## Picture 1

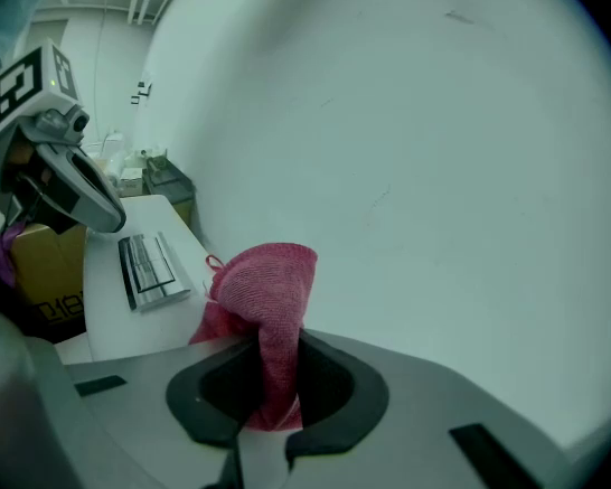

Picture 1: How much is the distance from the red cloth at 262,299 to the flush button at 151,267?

0.101 m

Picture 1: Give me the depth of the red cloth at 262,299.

0.089 m

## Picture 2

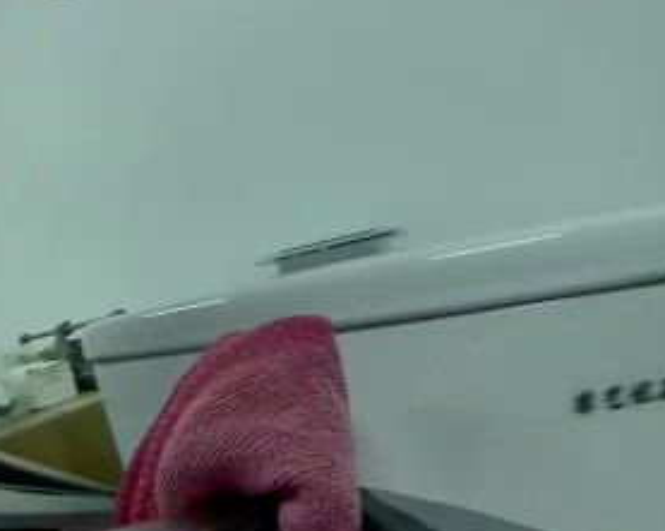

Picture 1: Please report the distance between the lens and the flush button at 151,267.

0.103 m

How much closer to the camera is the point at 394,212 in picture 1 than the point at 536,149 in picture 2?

0.161 m

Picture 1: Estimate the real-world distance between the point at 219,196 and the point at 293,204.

0.182 m

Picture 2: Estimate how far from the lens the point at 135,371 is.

0.204 m

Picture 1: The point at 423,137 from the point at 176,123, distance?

0.659 m

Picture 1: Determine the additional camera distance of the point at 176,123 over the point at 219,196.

0.095 m

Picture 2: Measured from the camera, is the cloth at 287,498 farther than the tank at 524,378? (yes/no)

no

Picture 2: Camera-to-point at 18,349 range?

0.469 m

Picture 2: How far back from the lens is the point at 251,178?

0.415 m

